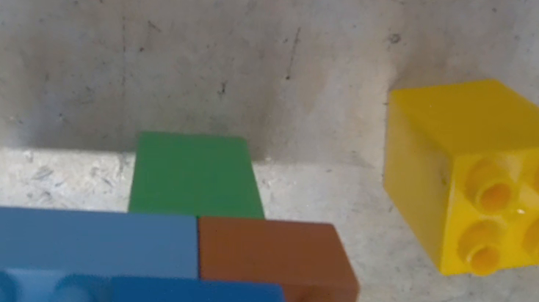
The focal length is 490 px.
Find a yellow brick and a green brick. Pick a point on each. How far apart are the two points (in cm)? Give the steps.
Yellow brick: pixel (484, 161), depth ≈ 11.2 cm
Green brick: pixel (195, 177), depth ≈ 12.9 cm
Difference across the image ≈ 6.6 cm
Depth difference = 12.9 − 11.2 = 1.7 cm
Distance = √(difference across the image² + depth difference²) = √(6.6² + 1.7²) = 6.8 cm
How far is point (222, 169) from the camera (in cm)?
13.3
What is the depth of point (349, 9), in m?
0.14
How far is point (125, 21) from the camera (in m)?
0.13
